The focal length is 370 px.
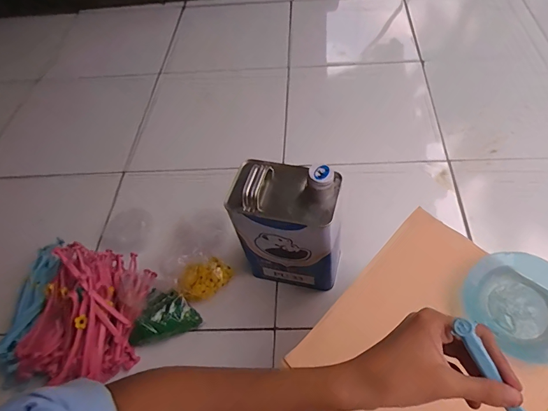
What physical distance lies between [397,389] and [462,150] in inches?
31.72

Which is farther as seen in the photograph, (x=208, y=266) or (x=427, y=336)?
(x=208, y=266)

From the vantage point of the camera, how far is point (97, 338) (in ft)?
2.183

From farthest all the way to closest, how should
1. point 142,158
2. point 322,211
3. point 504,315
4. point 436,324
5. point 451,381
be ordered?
point 142,158
point 322,211
point 504,315
point 436,324
point 451,381

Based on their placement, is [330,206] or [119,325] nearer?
[330,206]

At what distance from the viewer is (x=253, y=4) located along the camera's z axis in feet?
4.300

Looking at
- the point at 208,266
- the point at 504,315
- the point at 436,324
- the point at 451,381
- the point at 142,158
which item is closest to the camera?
the point at 451,381

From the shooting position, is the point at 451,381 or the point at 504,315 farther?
the point at 504,315

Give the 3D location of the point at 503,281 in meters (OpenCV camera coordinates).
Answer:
(0.276, 0.091, 0.421)

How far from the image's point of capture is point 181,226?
785 mm

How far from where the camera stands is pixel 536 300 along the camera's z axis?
40.4 centimetres

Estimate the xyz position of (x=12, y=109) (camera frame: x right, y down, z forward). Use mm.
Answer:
(-720, -267, 1130)

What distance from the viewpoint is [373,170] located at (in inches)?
34.93

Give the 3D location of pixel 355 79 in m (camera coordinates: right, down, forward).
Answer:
(0.242, -0.373, 1.094)

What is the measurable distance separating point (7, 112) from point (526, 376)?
132.9 cm

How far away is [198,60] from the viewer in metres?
1.324

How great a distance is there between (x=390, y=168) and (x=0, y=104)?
106.0 cm

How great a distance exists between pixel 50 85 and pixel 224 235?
2.465 feet

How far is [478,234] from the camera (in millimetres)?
784

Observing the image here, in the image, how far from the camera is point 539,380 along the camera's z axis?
367 millimetres

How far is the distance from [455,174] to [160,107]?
2.811 ft

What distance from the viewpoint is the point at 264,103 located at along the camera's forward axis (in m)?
1.267

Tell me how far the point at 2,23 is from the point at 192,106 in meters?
0.687
